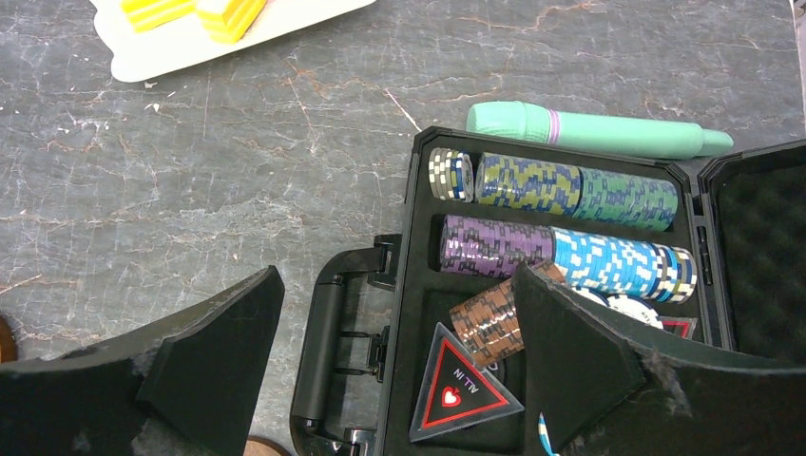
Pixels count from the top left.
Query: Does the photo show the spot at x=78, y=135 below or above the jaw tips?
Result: Above
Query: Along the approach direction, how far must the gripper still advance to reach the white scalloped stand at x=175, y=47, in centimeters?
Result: 28.0 cm
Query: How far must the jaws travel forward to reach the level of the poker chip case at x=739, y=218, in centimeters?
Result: 10.8 cm
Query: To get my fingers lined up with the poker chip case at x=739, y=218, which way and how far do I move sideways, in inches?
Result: Right: 9.5 in
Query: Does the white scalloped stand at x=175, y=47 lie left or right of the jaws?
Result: Left
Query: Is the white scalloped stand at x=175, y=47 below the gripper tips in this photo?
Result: No
